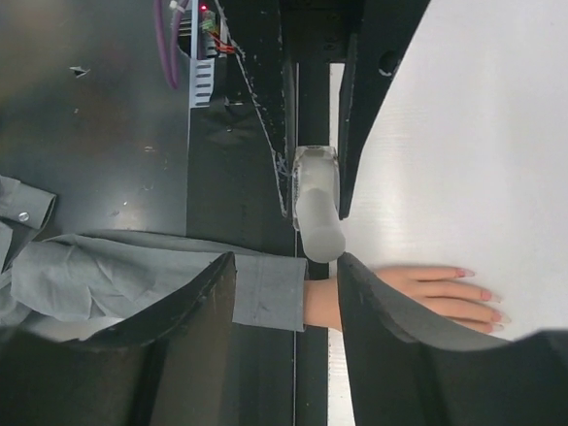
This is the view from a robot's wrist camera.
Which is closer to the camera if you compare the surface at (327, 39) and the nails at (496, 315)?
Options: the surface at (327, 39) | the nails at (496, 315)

the surface at (327, 39)

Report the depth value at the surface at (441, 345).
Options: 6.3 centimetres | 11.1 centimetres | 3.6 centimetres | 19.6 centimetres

6.3 centimetres

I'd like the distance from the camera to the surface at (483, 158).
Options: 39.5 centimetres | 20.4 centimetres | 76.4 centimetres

39.5 centimetres

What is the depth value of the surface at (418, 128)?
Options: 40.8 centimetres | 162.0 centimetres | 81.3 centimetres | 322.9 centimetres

40.8 centimetres

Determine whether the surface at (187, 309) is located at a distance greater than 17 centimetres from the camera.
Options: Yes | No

No

